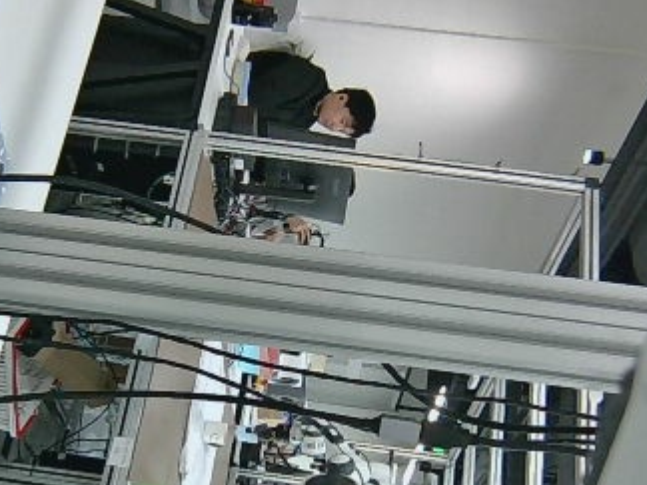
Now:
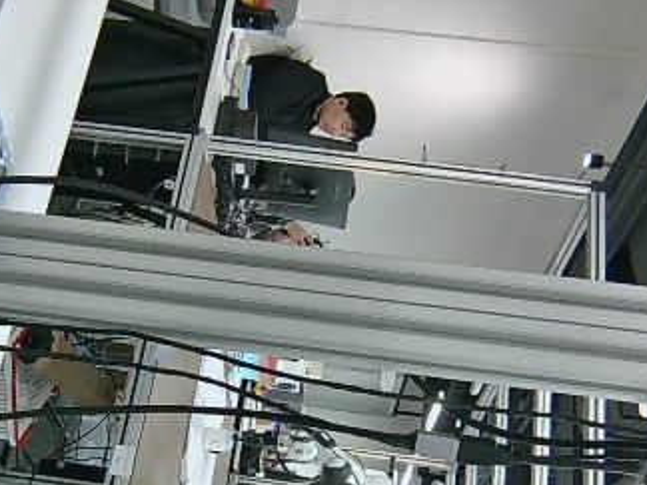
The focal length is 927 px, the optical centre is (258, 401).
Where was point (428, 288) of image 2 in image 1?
[392, 281]
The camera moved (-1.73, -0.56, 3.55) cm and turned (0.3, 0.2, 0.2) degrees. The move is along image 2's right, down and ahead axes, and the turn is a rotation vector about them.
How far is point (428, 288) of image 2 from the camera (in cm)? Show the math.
Match in image 1: (392, 281)
Lens distortion: small
With the camera's turn undone = (392, 281) rotated by (-0.3, -0.2, -0.2) degrees = (388, 286)
Shift in x = 388 - 428 = -40 px
Pixels from centre = 388 - 258 = 130 px
Depth = (focal length * move right - pixels from centre * move ahead) / shift = (927 * (-1.73) - 130 * 3.55) / (-40) = (-1603.71 - 461.5) / (-40) = -2065.21 / (-40) = 51.6 cm
